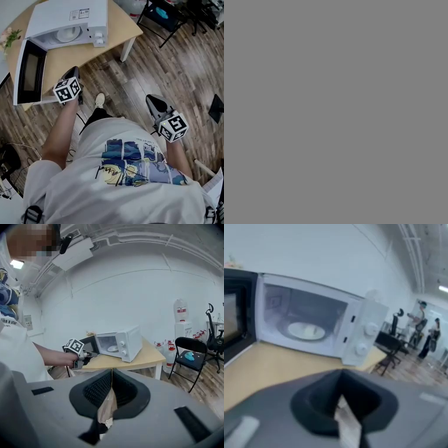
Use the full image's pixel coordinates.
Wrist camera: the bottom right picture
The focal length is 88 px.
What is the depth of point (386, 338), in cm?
92.6
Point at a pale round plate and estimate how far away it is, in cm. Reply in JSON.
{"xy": [307, 330], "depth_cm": 33.7}
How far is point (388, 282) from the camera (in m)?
1.896
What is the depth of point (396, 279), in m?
2.064
